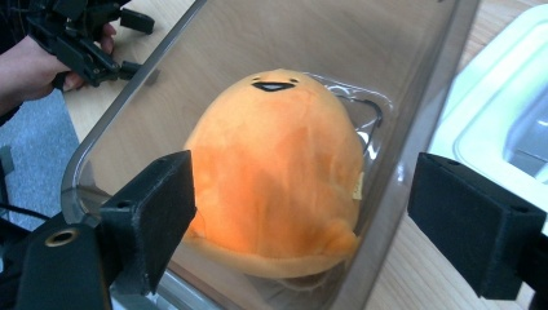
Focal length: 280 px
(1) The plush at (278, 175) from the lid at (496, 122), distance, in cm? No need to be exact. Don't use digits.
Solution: Twenty-two centimetres.
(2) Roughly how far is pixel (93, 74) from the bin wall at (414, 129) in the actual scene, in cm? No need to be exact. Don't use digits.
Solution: Thirty-three centimetres.
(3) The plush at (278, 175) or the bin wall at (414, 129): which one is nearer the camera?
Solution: The plush.
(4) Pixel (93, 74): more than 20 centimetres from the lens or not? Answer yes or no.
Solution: Yes.
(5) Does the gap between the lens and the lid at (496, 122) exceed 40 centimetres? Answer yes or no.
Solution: No.
